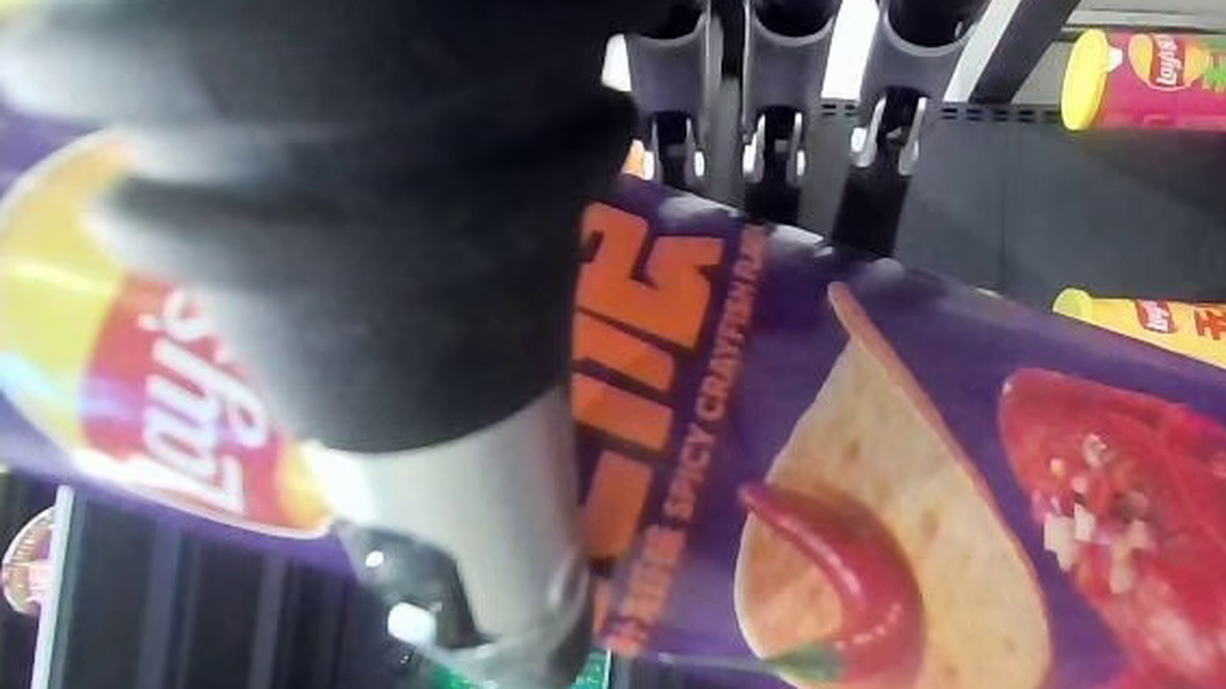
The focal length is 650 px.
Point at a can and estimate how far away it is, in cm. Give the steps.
Position in the image: (1181, 83)
Endpoints: (1223, 130), (1225, 34)
Size in the image = sqrt((1225 - 1223)^2 + (130 - 34)^2) = 96 px
True size ≈ 6.3 cm
Depth = focal length * true size / size in the image = 650 * 6.3 / 96 = 42.7 cm
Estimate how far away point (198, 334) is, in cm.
8.2
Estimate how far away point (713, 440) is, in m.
0.087
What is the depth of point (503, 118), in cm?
4.9
